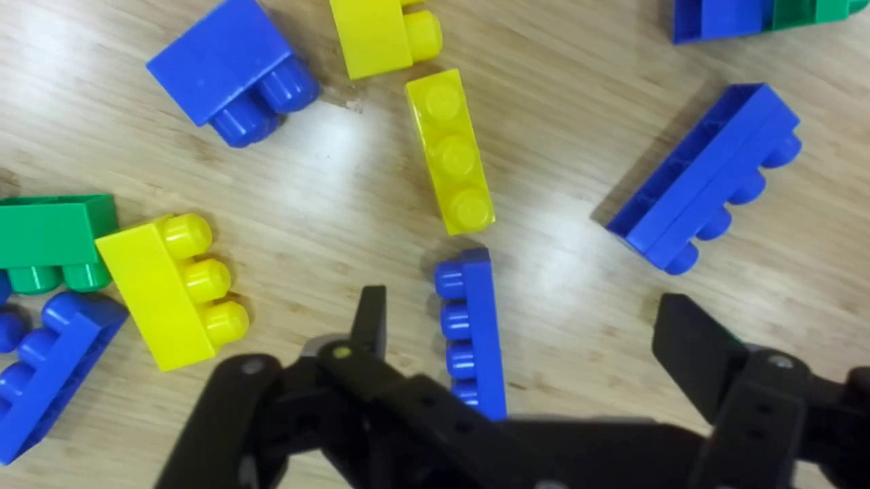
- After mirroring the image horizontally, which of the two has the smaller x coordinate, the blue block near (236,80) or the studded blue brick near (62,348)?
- the blue block
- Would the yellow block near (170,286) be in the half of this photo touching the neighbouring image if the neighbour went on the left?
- yes
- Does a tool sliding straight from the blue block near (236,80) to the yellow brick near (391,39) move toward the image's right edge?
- yes
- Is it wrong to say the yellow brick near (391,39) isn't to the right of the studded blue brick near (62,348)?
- yes
